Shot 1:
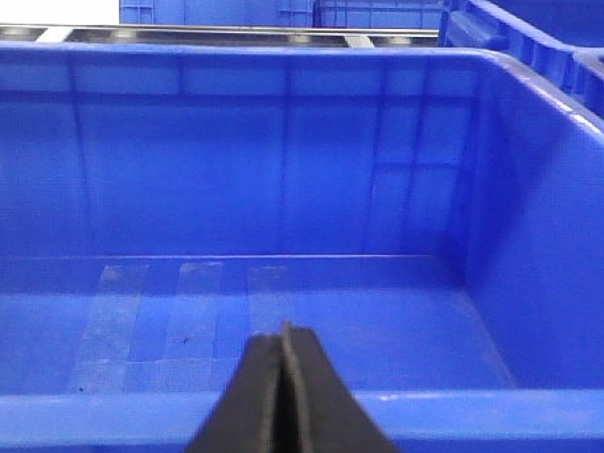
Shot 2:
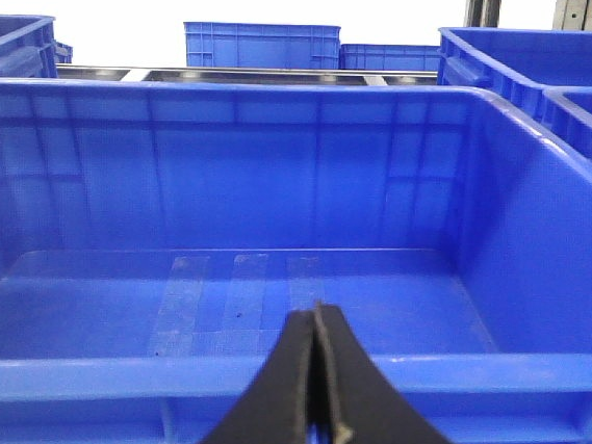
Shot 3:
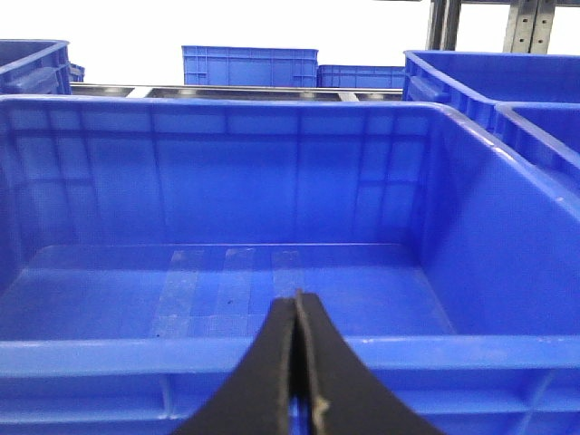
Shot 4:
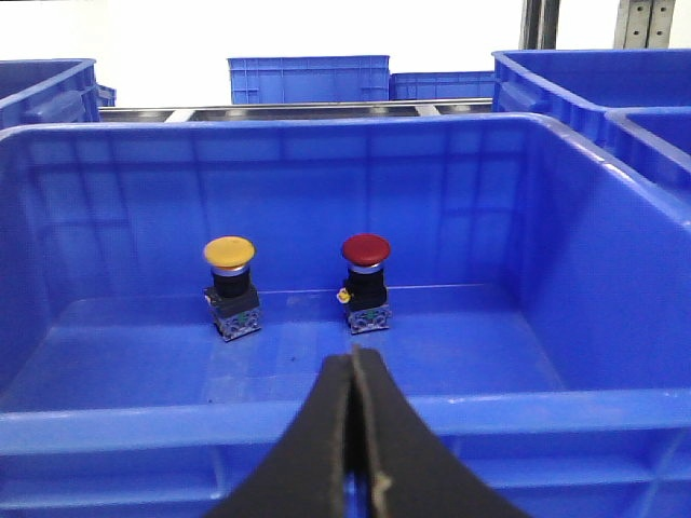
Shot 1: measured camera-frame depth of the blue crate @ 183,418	14 centimetres
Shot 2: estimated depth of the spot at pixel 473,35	64 centimetres
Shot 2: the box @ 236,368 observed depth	15 centimetres
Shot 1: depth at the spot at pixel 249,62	39 centimetres
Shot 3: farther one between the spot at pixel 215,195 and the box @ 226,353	the spot at pixel 215,195
